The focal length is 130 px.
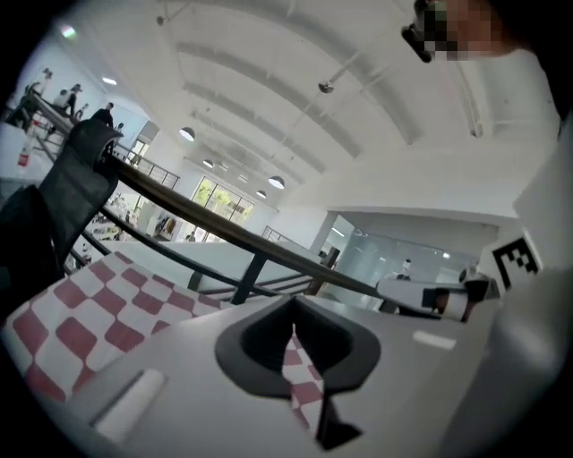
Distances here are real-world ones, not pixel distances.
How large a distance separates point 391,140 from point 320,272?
10.189 feet

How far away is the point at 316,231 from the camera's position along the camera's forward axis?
348.2cm

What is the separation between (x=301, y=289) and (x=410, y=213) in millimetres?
2254

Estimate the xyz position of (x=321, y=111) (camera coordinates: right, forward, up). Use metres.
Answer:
(0.701, 2.330, 2.554)

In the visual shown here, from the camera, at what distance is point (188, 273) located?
1.542 metres

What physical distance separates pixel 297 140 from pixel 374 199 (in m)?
2.666

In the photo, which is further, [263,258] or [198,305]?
[263,258]

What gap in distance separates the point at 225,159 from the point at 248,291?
5.979 meters

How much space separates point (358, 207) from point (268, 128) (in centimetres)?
323.3

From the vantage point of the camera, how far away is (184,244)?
1497 millimetres

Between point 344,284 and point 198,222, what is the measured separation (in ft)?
2.729

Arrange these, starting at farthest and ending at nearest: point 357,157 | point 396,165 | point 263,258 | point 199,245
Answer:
1. point 357,157
2. point 396,165
3. point 199,245
4. point 263,258

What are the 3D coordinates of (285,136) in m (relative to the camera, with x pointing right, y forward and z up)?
(-0.121, 3.442, 2.679)

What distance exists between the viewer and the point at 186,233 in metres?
4.566

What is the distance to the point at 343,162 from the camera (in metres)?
3.409

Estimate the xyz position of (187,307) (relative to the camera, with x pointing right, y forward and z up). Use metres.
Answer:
(-0.324, 0.335, -0.249)

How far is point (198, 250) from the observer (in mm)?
1573

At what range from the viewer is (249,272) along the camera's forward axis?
1.901 ft

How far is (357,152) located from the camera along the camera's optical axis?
2.960 m

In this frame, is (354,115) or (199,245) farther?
(354,115)

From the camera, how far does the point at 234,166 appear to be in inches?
203.11

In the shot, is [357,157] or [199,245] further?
[357,157]

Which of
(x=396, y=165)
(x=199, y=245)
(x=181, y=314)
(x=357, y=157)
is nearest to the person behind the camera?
(x=181, y=314)
